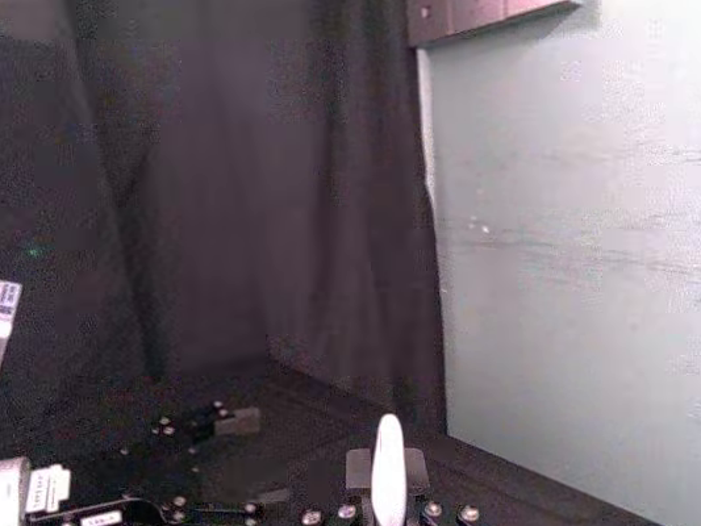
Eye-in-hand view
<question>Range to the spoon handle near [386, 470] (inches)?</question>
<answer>Approximately 6in</answer>
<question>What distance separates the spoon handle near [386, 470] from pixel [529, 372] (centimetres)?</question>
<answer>Approximately 75cm</answer>
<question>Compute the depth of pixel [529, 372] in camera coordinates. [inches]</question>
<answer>Approximately 32in</answer>
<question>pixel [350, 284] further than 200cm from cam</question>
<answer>No</answer>
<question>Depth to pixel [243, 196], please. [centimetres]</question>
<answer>Approximately 80cm</answer>
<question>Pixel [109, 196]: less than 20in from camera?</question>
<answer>No</answer>
